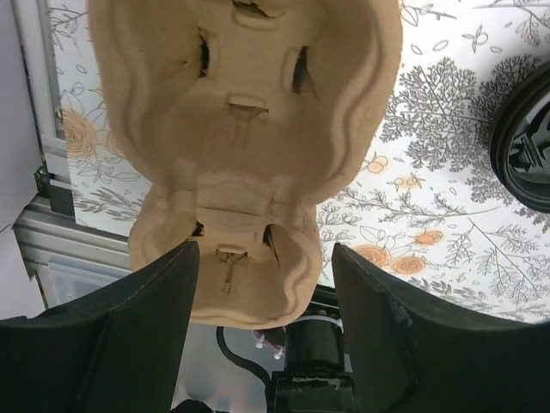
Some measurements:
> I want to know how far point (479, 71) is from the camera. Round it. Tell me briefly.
Close to 0.19m.
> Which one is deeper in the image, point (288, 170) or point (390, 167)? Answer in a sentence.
Point (390, 167) is farther.
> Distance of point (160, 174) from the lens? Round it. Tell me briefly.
Around 0.15m.
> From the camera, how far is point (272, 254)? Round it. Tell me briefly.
Approximately 0.22m.
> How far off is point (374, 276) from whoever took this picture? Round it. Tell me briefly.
Around 0.10m.
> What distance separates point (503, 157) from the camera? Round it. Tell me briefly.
Depth: 0.19m.
